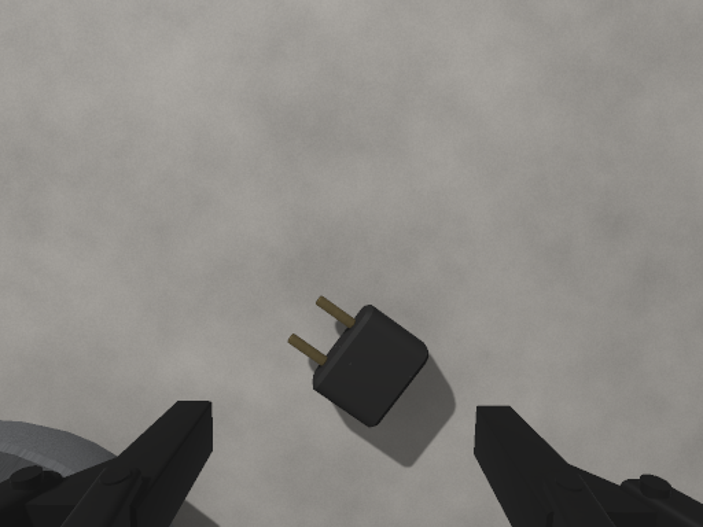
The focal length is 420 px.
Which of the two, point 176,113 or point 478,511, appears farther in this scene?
point 478,511

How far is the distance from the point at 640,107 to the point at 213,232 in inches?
7.09

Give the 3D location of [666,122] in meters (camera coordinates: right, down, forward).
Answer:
(0.128, -0.057, 0.171)

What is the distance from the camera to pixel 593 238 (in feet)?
0.578

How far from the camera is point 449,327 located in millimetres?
179

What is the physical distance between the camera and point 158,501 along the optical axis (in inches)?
3.07

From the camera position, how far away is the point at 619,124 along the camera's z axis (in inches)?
6.73

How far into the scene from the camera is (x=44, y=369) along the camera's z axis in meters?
0.175

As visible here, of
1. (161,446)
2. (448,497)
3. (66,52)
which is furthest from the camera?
(448,497)

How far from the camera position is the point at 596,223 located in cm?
17.5

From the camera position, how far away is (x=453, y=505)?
0.188m

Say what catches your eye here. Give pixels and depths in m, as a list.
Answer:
- charger [365, 362]: 0.160 m

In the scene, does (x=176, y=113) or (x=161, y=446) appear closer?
(x=161, y=446)

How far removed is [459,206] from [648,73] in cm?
9.2

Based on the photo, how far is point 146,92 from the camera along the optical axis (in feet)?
0.538

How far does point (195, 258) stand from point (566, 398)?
0.555 feet

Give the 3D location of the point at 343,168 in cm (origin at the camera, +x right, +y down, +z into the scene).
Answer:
(-0.3, -3.8, 17.0)

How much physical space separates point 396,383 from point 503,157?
100 mm
